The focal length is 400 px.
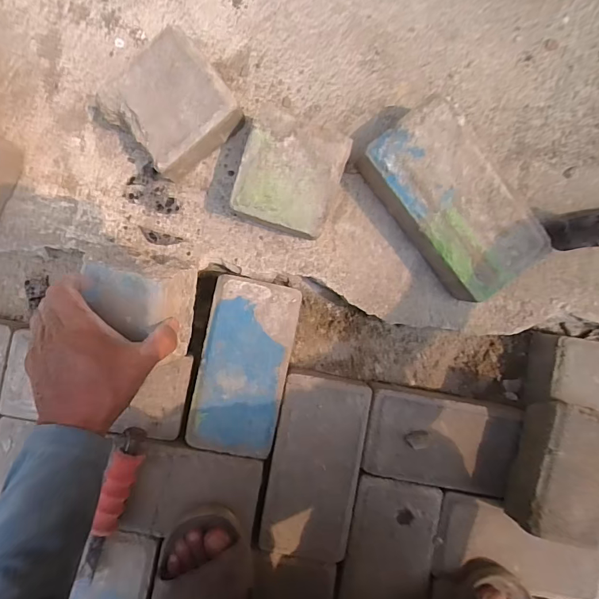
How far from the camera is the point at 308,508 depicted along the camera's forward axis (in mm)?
475

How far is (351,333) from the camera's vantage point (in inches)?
20.91

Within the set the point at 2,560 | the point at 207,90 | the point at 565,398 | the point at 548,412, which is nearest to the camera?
the point at 2,560

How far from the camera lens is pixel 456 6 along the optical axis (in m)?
0.460

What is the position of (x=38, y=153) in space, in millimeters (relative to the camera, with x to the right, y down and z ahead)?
(-310, -173, 479)

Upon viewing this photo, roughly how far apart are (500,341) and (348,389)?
22.8 centimetres

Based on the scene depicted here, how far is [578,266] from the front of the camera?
50.1 centimetres

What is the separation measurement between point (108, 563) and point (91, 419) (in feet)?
0.840

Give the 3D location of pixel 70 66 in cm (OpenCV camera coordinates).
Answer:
(-26.6, -27.0, 46.7)

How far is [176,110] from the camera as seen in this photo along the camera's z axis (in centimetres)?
40.7

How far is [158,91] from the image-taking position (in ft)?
1.329

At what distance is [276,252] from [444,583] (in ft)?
1.460

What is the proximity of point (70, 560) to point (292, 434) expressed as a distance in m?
0.239

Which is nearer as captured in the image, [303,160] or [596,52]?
[303,160]

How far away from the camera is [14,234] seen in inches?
19.16

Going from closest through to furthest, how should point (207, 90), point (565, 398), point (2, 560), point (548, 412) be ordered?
point (2, 560), point (207, 90), point (548, 412), point (565, 398)

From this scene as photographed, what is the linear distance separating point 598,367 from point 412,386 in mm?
225

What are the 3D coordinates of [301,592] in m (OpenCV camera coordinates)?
(0.002, 0.350, 0.479)

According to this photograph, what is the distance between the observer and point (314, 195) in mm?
416

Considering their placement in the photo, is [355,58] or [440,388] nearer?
[355,58]

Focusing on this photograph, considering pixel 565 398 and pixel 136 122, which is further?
pixel 565 398

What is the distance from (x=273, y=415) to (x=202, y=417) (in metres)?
0.085

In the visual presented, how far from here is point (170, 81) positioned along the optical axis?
404 millimetres
